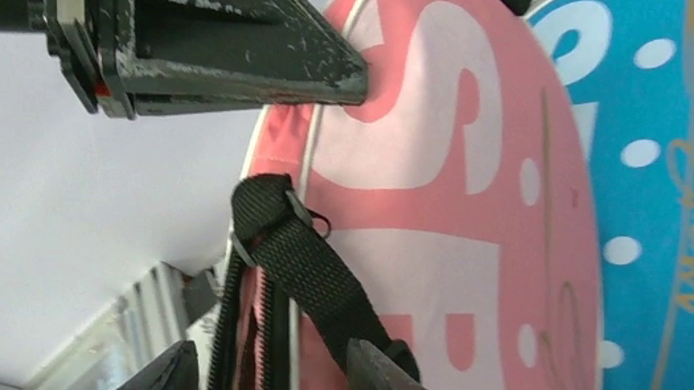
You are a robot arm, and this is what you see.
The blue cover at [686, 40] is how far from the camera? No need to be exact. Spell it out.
thirty-five centimetres
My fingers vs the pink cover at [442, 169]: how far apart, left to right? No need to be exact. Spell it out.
six centimetres right
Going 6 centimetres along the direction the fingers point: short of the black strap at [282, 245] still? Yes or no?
no
